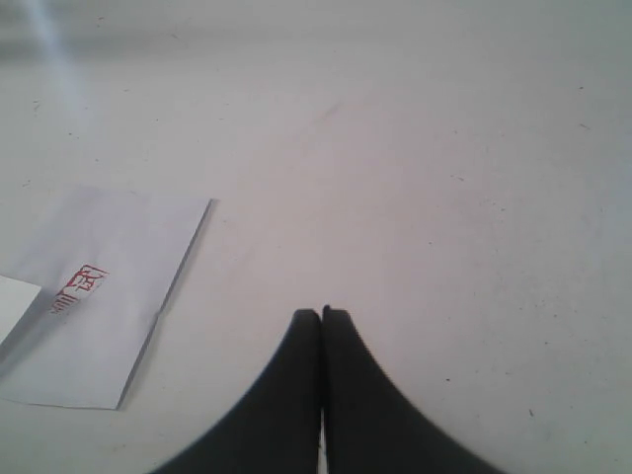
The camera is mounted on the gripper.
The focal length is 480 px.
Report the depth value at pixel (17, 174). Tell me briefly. Estimated at 33.8cm.
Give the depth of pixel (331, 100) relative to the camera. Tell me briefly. Depth: 42.6cm.
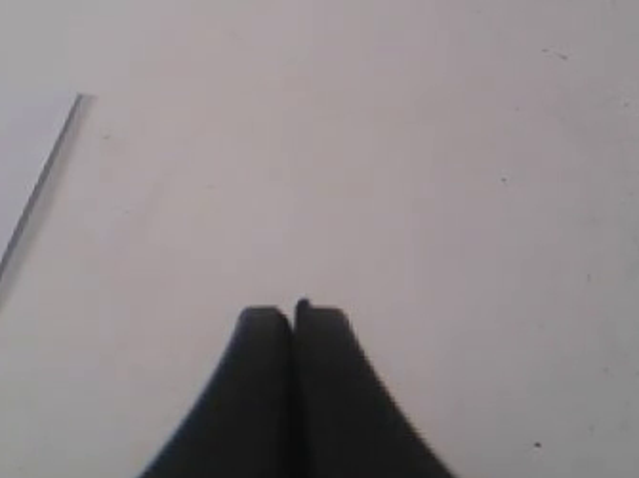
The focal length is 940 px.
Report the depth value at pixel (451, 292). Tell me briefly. Estimated at 26.4cm.
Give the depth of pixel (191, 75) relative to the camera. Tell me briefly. Depth: 32.3cm.
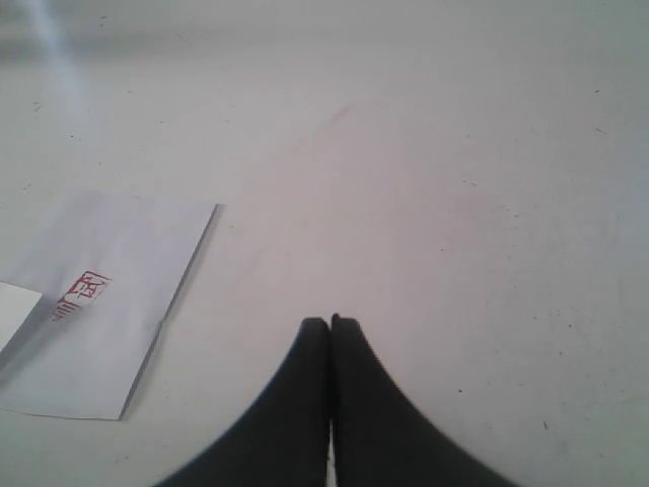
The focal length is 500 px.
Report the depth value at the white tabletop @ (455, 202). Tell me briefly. Estimated at 32.7cm.
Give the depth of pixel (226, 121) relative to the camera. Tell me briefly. Depth: 39.9cm.
